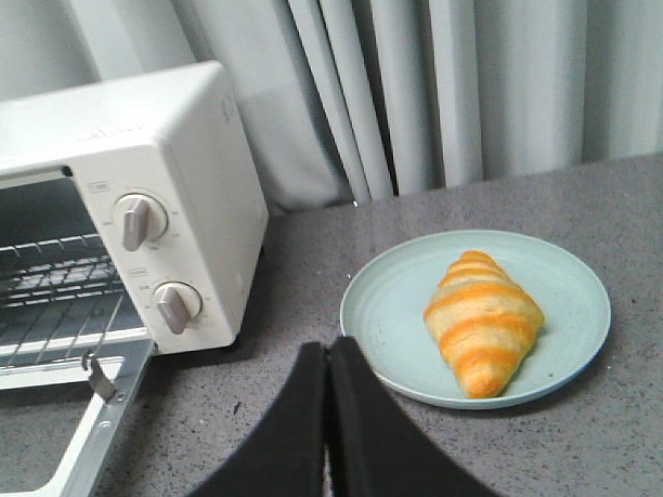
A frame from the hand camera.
Input: How much deeper does the spot at pixel [102, 338] sit in the image than the spot at pixel [508, 467], in m? Round it.
Output: 0.12
Input: Compare the depth of the spot at pixel [126, 72] and the spot at pixel [489, 357]; which is closer to the camera?
Output: spot at pixel [489, 357]
Input: Determine whether the spot at pixel [627, 170] is positioned at a distance of less than 0.25 metres from the camera.
Output: No.
Input: distance camera the spot at pixel [295, 270]
Use m. Round it.
Output: 0.55
Input: What is the distance between the camera and the spot at pixel [146, 23], in m? Round it.
Output: 0.54
